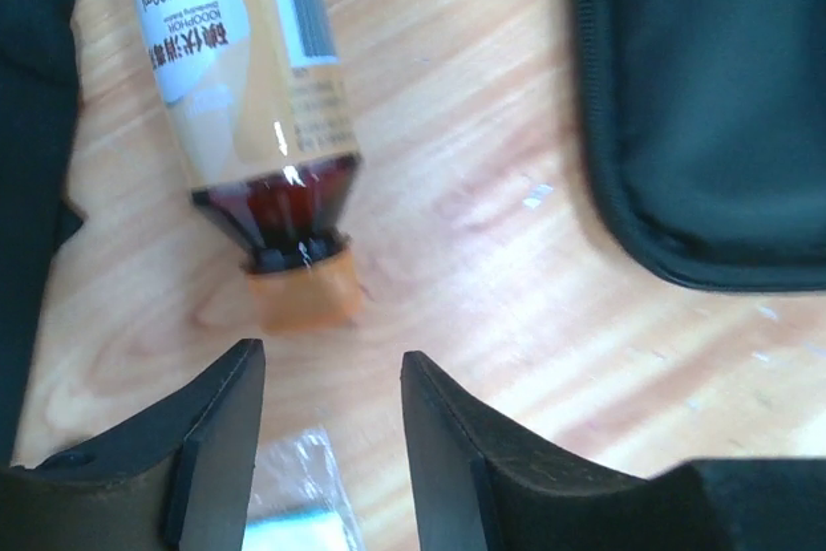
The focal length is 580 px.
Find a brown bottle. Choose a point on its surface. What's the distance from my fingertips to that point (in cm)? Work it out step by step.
Where the fingertips would meet: at (330, 357), depth ≈ 14.9 cm
Brown bottle: at (234, 21), depth ≈ 11.7 cm
Forward = object depth − fingertip depth = 11.7 − 14.9 = -3.2 cm
Right of the fingertips ≈ -2.0 cm
Down from the fingertips ≈ -7.3 cm
Straight-line distance = √(forward² + right² + down²) = √((-3.2)² + (-2.0)² + (-7.3)²) = 8.2 cm
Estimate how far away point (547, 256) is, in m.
0.182
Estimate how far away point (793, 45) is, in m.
0.145
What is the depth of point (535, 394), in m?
0.193
